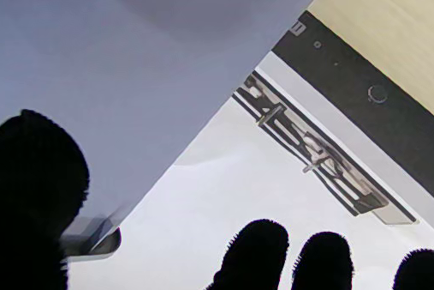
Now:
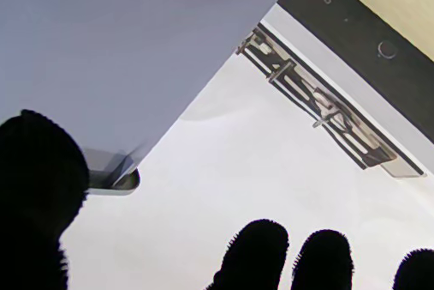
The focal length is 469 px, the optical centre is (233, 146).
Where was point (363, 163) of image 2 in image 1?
[354, 210]
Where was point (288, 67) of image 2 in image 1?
[277, 111]
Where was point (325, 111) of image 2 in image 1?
[316, 156]
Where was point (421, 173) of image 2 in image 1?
[413, 220]
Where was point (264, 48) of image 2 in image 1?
[253, 92]
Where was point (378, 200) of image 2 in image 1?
[370, 248]
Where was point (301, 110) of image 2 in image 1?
[291, 154]
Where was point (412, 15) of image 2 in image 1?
[401, 63]
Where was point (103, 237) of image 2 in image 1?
[88, 283]
